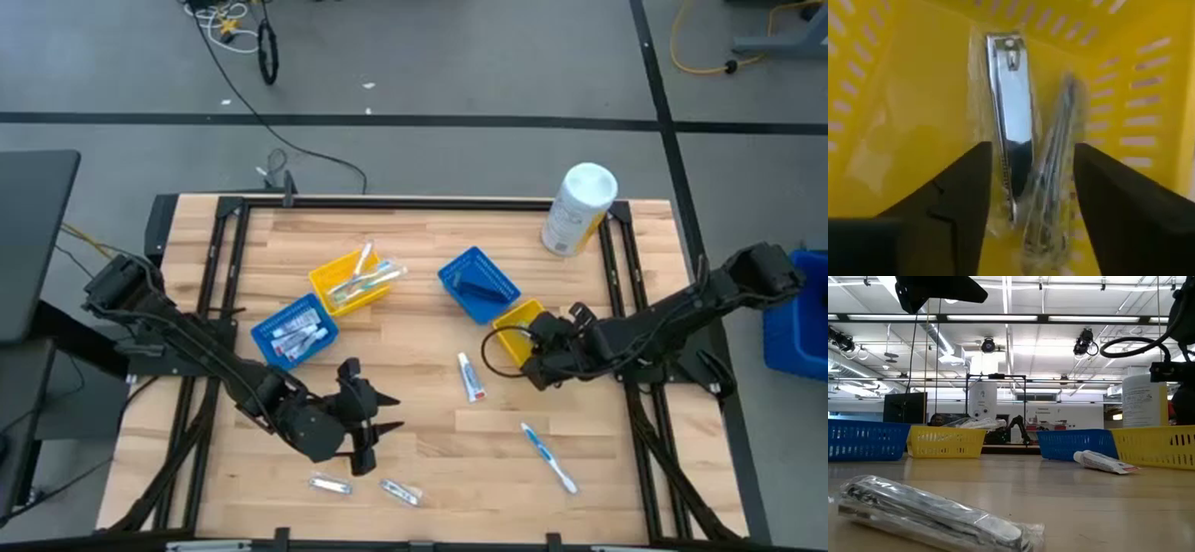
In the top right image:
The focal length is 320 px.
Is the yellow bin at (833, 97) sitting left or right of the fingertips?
left

